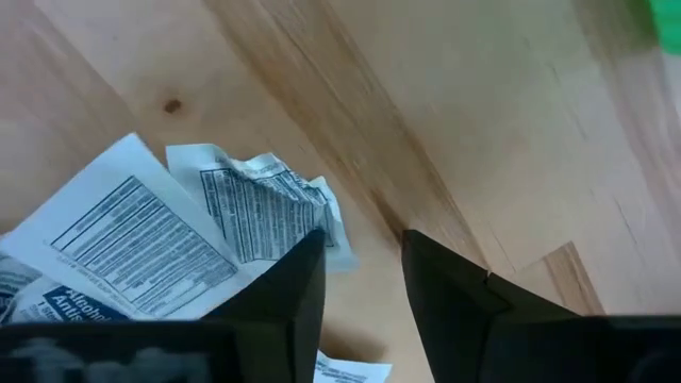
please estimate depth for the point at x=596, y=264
12.4 cm.
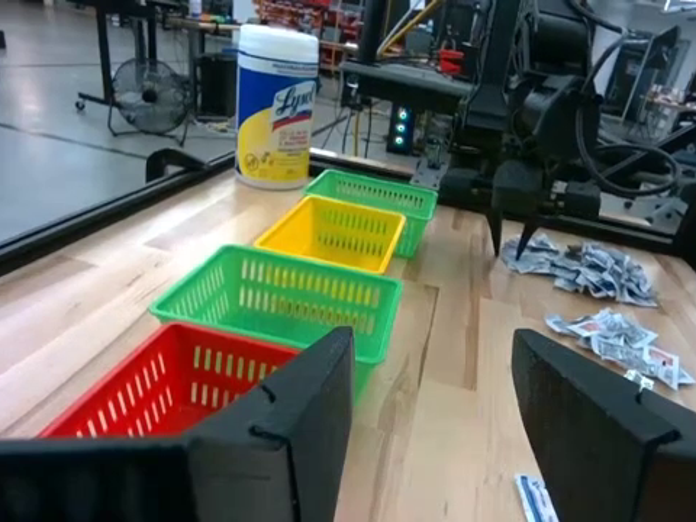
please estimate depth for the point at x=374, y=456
26.5 cm.
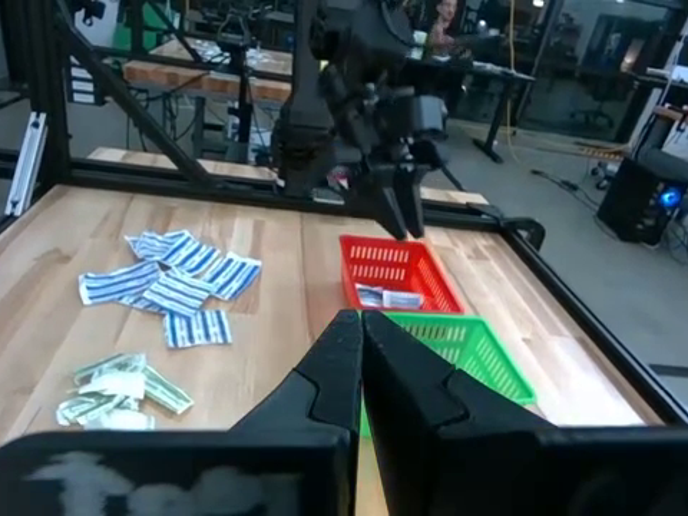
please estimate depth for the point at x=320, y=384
6.9 cm.
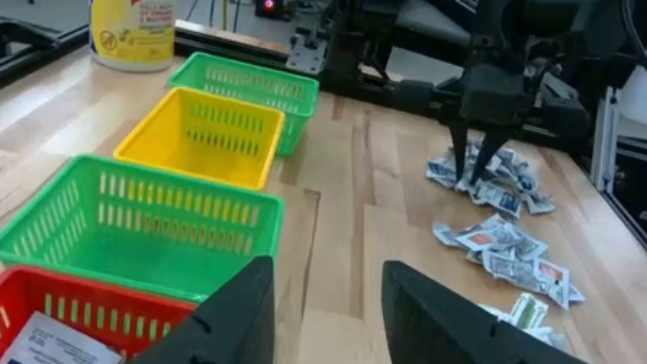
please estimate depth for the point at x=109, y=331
23.9 cm.
